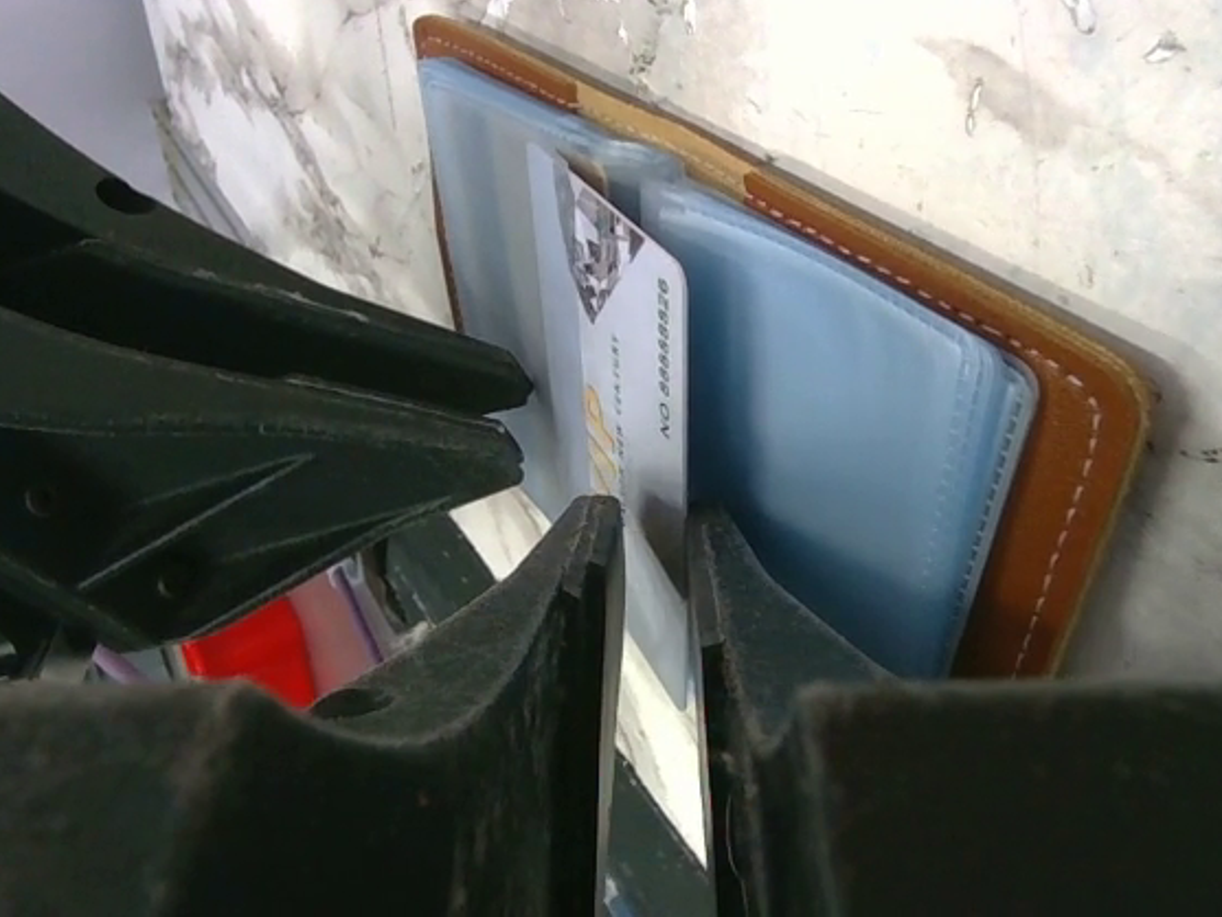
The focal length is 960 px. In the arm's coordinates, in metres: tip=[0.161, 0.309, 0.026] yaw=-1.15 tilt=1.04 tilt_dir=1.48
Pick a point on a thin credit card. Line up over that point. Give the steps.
Thin credit card: at (615, 308)
Where the gripper would land: (658, 515)
Error right in the picture ≈ -0.010 m
Error up in the picture ≈ 0.032 m
Picture right, in the arm's axes = (cos(yaw), sin(yaw)) = (cos(-1.15), sin(-1.15)) = (0.408, -0.913)
Picture up, in the arm's axes = (-sin(yaw), cos(yaw)) = (0.913, 0.408)
Move = error right × picture right + error up × picture up = -0.010 × (0.408, -0.913) + 0.032 × (0.913, 0.408) = (0.025, 0.022) m
Goal = tip + move = (0.161, 0.309) + (0.025, 0.022) = (0.186, 0.331) m
Length of the move = √(0.025² + 0.022²) = 0.033 m
Lined up already (within 0.02 m)? 0.033 ≥ 0.02, so no
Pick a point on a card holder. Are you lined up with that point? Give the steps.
Card holder: at (858, 406)
Where the gripper would land: (658, 515)
Error right in the picture ≈ 0.038 m
Error up in the picture ≈ 0.032 m
Picture right, in the arm's axes = (cos(yaw), sin(yaw)) = (cos(-1.15), sin(-1.15)) = (0.408, -0.913)
Picture up, in the arm's axes = (-sin(yaw), cos(yaw)) = (0.913, 0.408)
Move = error right × picture right + error up × picture up = 0.038 × (0.408, -0.913) + 0.032 × (0.913, 0.408) = (0.045, -0.022) m
Goal = tip + move = (0.161, 0.309) + (0.045, -0.022) = (0.206, 0.287) m
Length of the move = √(0.045² + (-0.022)²) = 0.050 m
Lined up (within 0.02 m)? 0.050 ≥ 0.02, so no
